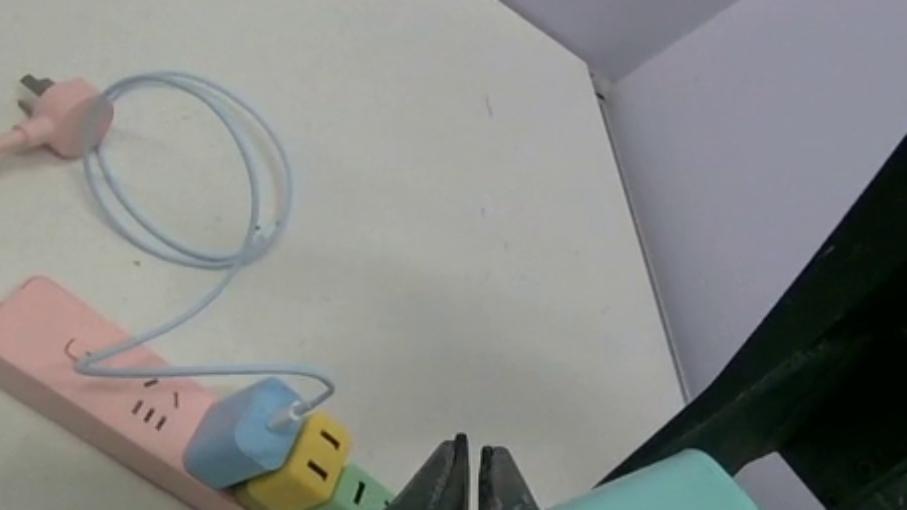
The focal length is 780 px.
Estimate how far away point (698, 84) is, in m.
0.965
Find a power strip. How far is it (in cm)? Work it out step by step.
Location: (40, 331)
Edge pixels: (130, 468), (189, 378)
Span in the image = √((189 - 130)² + (468 - 378)²) = 108 px
True span ≈ 4.9 cm
Depth = focal length · true span / span in the image = 780 · 4.9 / 108 = 35.4 cm
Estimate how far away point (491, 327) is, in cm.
62.4
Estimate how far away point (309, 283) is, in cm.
49.2
